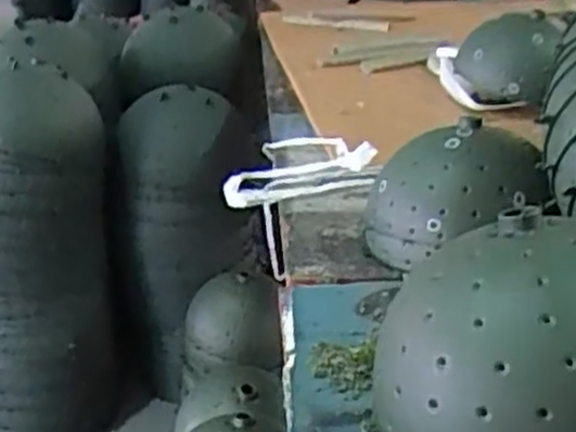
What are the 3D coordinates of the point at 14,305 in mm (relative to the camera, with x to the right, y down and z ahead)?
(-539, 177, 1638)

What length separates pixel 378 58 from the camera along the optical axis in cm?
163.6

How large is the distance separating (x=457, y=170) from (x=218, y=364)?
844 mm

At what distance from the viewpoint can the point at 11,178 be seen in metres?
1.607

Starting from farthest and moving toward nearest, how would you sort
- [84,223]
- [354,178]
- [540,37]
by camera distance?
[84,223], [540,37], [354,178]

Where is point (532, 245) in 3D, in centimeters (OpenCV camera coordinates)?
(13.4, 1.6, 46.1)

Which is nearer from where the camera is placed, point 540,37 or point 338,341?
point 338,341

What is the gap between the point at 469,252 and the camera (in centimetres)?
48.1

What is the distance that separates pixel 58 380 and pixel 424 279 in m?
1.351

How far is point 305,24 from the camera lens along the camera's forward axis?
2.066m

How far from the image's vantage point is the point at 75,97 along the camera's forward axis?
1.812 metres

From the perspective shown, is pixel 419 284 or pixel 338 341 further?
pixel 338 341

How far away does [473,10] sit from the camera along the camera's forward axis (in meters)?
2.190

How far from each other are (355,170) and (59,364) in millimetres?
896

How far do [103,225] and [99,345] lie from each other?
0.837ft

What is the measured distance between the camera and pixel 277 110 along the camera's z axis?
1.446m

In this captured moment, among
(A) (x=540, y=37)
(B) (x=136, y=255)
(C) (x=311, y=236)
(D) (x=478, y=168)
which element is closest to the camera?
(D) (x=478, y=168)

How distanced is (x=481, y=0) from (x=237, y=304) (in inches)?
44.13

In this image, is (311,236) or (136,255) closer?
(311,236)

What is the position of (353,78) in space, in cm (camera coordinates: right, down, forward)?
(12.6, -26.5, 160.4)

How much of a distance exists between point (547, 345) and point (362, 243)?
47.6 centimetres

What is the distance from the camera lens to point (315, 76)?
167.8 cm

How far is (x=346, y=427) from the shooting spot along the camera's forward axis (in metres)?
0.614
